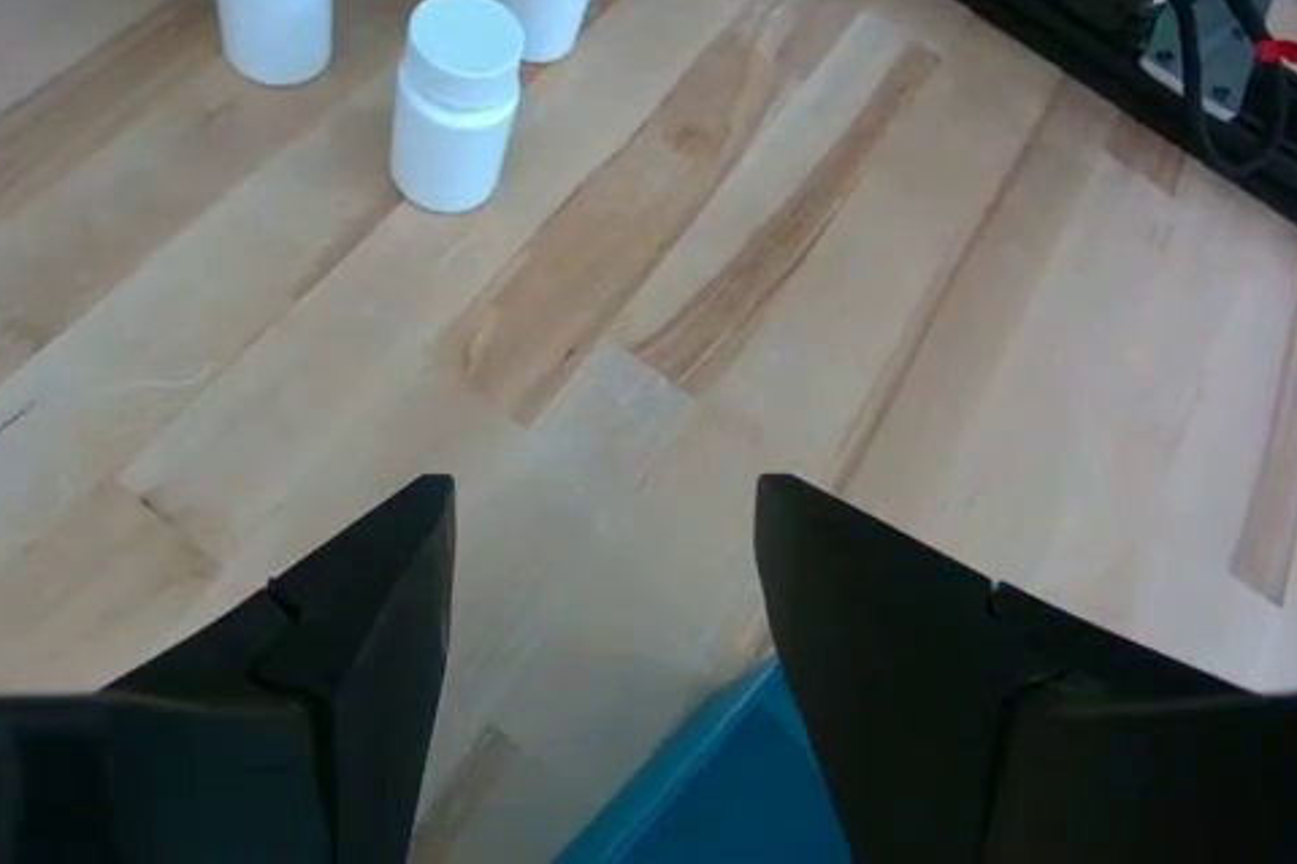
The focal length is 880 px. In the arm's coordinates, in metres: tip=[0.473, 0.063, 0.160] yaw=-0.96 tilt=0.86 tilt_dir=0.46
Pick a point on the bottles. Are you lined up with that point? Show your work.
Bottles: at (458, 90)
Going straight down, the gripper lands at: (472, 705)
Gap right in the picture ≈ -0.019 m
Gap up in the picture ≈ 0.168 m
Picture right, in the arm's axes = (cos(yaw), sin(yaw)) = (cos(-0.96), sin(-0.96)) = (0.574, -0.819)
Picture up, in the arm's axes = (-sin(yaw), cos(yaw)) = (0.819, 0.574)
Move = gap right * picture right + gap up * picture up = -0.019 * (0.574, -0.819) + 0.168 * (0.819, 0.574) = (0.127, 0.112) m
Target = tip + move = (0.473, 0.063) + (0.127, 0.112) = (0.600, 0.175) m
Distance to move = sqrt(0.127^2 + 0.112^2) = 0.169 m
Lined up (within 0.02 m)? 0.169 >= 0.02, so no
